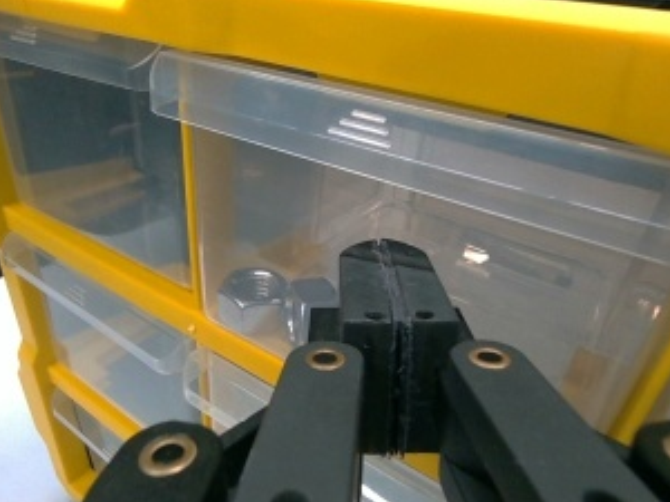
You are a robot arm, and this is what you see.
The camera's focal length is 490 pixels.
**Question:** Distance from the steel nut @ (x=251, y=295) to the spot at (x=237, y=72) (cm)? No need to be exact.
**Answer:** About 7 centimetres.

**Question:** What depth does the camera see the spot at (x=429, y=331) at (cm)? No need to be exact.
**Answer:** The camera is 8 centimetres from the spot at (x=429, y=331).

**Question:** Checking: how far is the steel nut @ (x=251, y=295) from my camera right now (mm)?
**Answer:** That's 146 millimetres.

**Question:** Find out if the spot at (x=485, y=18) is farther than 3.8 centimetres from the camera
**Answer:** Yep.

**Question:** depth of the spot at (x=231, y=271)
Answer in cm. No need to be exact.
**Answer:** Somewhere near 15 centimetres.

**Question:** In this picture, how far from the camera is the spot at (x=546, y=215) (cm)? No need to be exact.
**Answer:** It's about 7 centimetres away.

